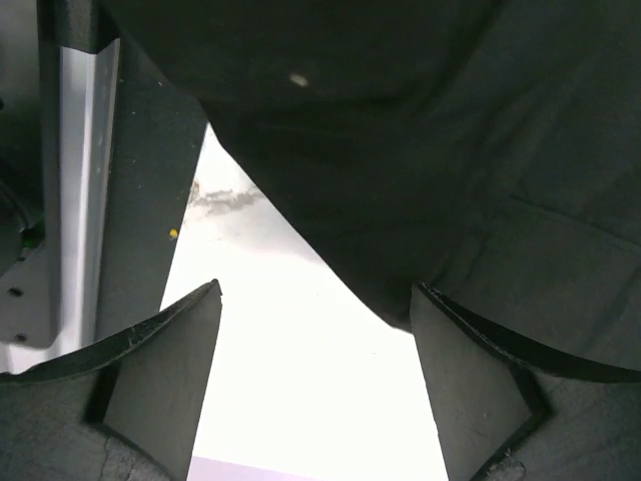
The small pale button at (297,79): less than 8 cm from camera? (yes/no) No
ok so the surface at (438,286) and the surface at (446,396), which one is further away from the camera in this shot The surface at (438,286)
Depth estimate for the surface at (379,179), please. ~15.1 cm
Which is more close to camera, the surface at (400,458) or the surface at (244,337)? The surface at (244,337)
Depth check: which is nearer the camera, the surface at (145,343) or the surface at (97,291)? The surface at (145,343)
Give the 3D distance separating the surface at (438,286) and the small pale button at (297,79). ~11.0 cm
